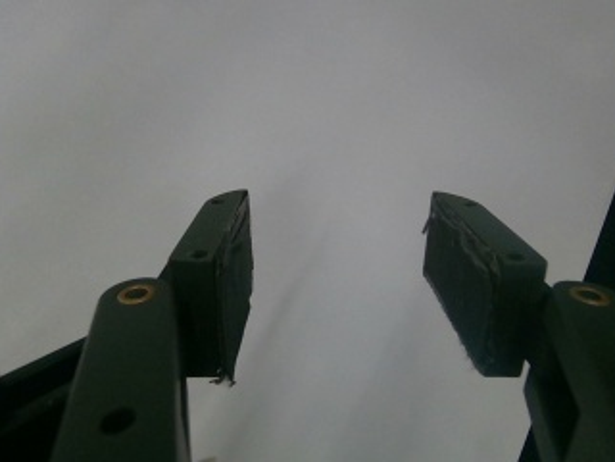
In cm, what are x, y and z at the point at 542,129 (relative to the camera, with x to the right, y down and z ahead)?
(12.0, -5.2, 21.0)

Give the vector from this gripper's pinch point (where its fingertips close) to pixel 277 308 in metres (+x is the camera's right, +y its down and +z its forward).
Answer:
(-0.018, 0.035, 0.058)

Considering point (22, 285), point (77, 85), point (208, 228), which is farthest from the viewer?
point (77, 85)

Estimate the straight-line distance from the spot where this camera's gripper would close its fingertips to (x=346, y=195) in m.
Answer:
0.08

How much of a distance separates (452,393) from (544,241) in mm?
84

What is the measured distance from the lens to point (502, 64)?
218 mm

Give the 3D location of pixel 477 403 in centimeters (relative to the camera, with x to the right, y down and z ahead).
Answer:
(6.9, 7.0, 16.7)

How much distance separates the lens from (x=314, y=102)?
0.19m

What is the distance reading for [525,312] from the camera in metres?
0.08

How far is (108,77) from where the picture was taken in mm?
182

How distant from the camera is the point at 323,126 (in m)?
0.19

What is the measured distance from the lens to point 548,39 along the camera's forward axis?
22.8 cm

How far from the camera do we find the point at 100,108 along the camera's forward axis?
177 mm

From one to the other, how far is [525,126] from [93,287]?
0.21 metres

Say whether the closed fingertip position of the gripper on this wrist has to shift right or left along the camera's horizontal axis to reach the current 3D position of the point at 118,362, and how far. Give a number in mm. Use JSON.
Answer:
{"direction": "left", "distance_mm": 34}

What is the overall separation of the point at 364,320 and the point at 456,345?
0.04 meters

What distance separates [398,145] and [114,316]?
0.509 feet

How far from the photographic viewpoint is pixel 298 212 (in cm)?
17.8

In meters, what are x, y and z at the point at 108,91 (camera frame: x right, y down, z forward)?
(-0.086, -0.060, 0.180)

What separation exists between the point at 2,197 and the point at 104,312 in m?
0.12

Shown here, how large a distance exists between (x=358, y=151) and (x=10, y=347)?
156 millimetres

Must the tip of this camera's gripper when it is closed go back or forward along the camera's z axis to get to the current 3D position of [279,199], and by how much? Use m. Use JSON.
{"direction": "forward", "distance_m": 0.070}

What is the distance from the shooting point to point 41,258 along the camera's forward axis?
0.16m

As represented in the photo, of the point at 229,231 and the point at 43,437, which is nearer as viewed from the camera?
the point at 43,437

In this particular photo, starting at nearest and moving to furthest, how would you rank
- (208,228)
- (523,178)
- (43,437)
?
(43,437) → (208,228) → (523,178)

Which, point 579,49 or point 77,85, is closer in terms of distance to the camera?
point 77,85

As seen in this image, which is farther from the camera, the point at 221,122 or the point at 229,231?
the point at 221,122
